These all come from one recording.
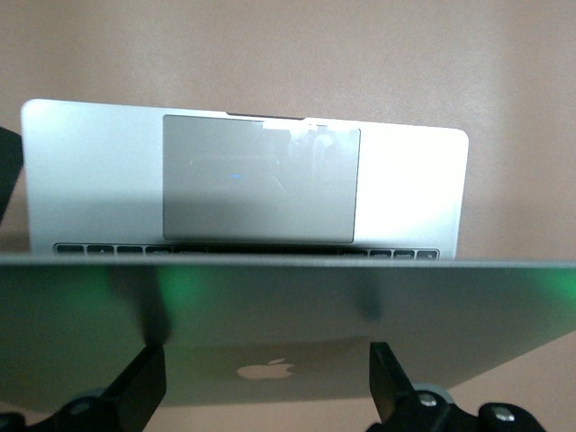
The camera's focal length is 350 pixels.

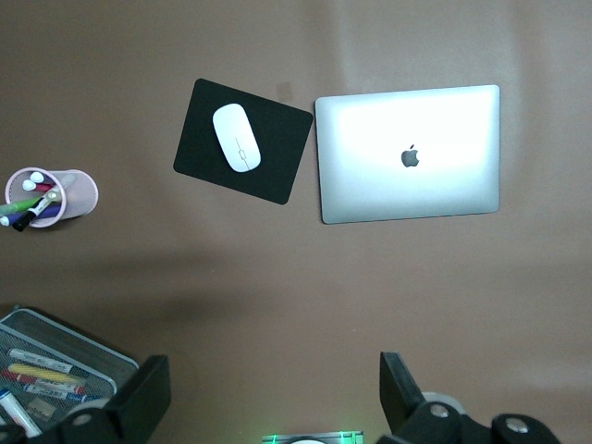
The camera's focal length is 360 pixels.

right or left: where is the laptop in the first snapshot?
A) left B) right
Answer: A
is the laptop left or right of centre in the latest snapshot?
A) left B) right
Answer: B
